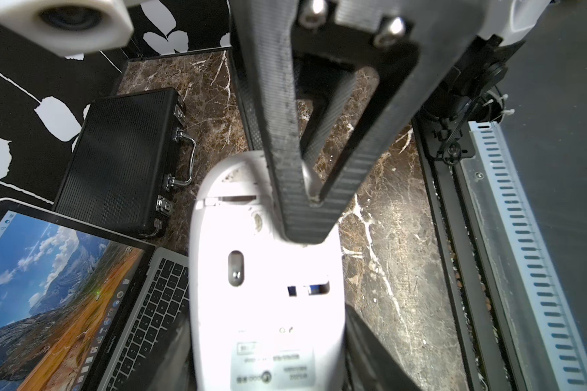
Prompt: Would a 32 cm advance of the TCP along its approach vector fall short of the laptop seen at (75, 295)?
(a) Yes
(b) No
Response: (b) No

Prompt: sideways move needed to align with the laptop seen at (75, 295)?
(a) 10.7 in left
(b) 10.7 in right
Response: (a) 10.7 in left

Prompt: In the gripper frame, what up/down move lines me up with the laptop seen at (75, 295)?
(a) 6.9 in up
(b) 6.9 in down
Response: (b) 6.9 in down

